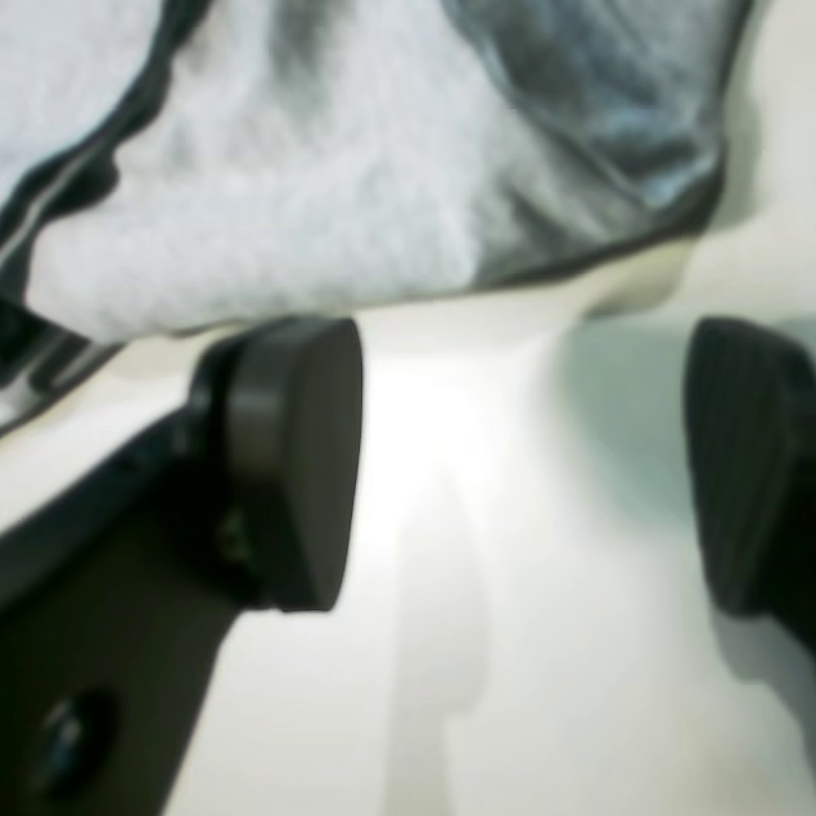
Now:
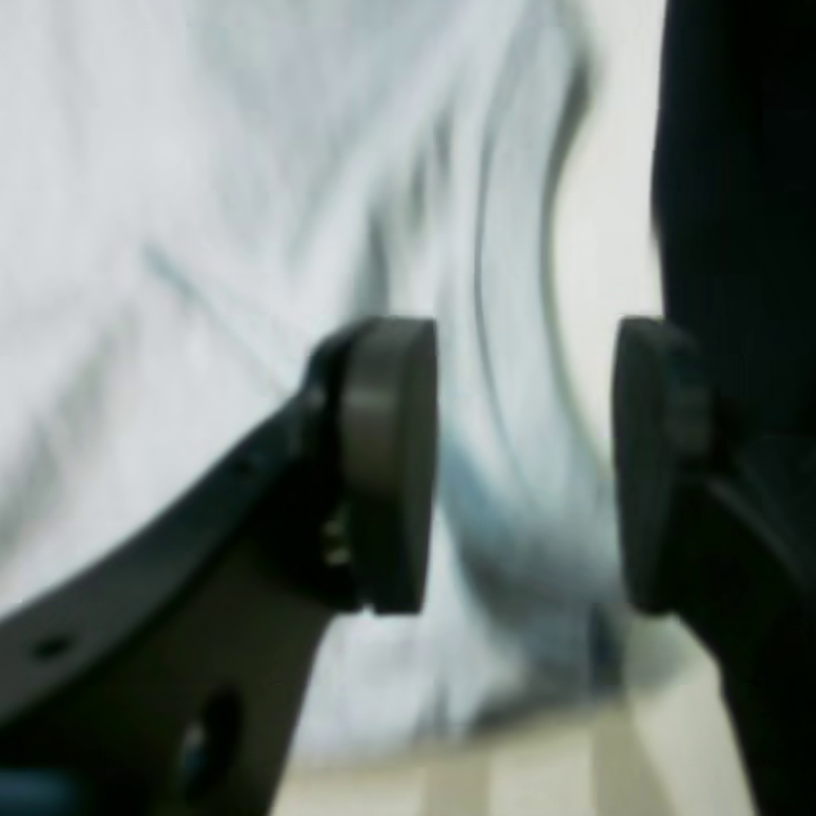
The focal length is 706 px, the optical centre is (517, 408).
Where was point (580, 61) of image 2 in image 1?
out of view
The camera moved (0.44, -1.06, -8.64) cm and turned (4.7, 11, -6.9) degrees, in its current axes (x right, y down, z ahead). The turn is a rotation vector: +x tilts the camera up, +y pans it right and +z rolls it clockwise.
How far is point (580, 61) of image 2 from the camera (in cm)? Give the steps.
Match in image 1: out of view, so can't triangulate
Estimated depth ≈ 23.2 cm
